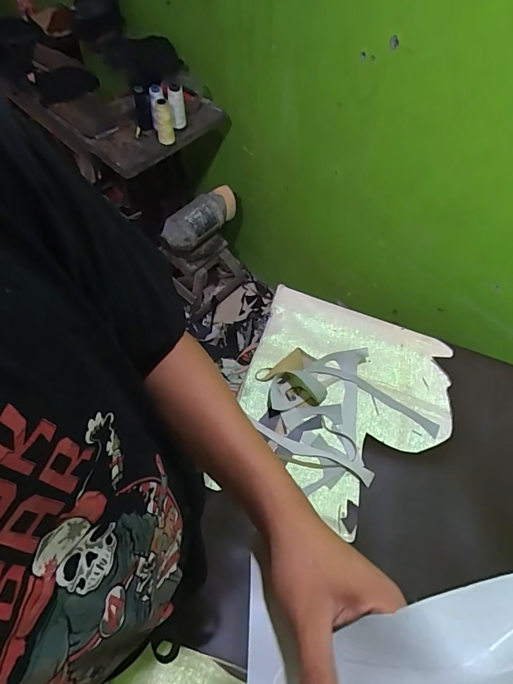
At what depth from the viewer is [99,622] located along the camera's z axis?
309 millimetres

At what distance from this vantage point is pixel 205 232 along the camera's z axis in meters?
1.305

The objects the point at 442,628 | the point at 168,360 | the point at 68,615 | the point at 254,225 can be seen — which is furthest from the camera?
the point at 254,225

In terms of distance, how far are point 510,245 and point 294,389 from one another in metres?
0.566

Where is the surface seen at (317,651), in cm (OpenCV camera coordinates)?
(3.7, 18.9, 24.9)

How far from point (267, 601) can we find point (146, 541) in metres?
0.120

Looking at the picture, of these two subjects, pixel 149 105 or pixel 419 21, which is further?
pixel 149 105

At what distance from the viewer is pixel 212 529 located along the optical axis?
0.680 meters

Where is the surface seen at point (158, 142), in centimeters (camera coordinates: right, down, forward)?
(-27.5, -55.9, 114.2)

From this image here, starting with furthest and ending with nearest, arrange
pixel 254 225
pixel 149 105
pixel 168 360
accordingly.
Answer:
1. pixel 254 225
2. pixel 149 105
3. pixel 168 360

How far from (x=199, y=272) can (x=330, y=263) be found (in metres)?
0.458

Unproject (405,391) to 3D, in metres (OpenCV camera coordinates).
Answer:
(0.299, 0.099, 0.817)

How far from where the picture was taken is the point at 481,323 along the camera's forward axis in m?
1.029

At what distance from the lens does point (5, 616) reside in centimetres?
23.9

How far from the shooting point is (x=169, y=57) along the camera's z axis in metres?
1.268

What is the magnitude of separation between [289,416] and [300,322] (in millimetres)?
212

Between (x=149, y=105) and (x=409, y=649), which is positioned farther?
(x=149, y=105)

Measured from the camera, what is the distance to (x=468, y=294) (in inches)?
40.57

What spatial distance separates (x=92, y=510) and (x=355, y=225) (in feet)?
3.622

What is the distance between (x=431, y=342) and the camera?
0.851 m

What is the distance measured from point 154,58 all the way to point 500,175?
108.1cm

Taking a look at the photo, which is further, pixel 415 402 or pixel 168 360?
pixel 415 402

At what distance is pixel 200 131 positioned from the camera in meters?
1.200
